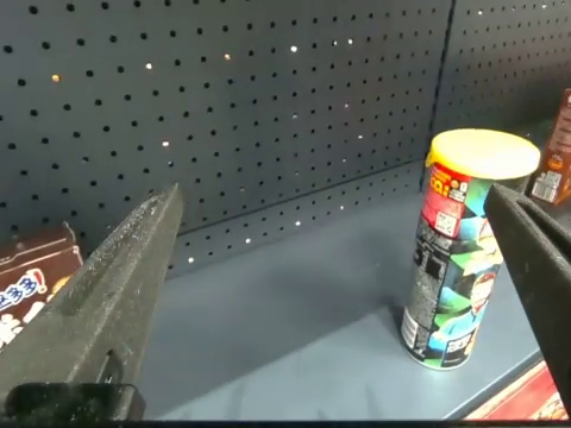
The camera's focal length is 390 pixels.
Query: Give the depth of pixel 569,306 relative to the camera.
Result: 8.2 cm
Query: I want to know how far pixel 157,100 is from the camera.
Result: 38.2 cm
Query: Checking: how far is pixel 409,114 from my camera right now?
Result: 55.1 cm
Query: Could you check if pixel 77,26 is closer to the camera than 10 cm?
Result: no
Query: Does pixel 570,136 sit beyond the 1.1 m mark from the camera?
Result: no
